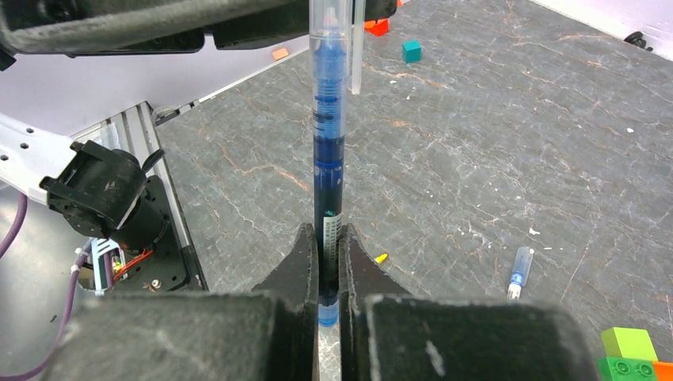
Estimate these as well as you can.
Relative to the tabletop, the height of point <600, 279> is 0.000 metres.
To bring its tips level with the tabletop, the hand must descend 0.238 metres.
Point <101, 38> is 0.331 metres above the tabletop.
